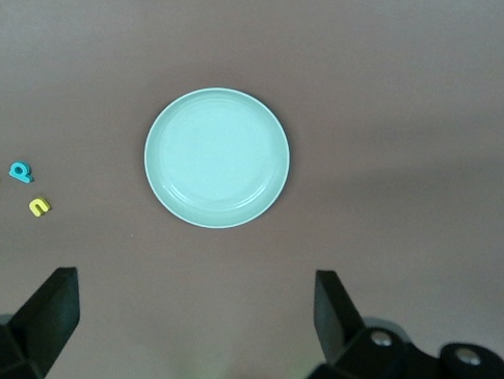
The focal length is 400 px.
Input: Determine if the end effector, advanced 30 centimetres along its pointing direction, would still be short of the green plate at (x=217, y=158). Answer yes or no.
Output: Yes
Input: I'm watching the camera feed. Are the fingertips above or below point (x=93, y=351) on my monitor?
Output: Above
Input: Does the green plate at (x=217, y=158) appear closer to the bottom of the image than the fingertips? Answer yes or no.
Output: No
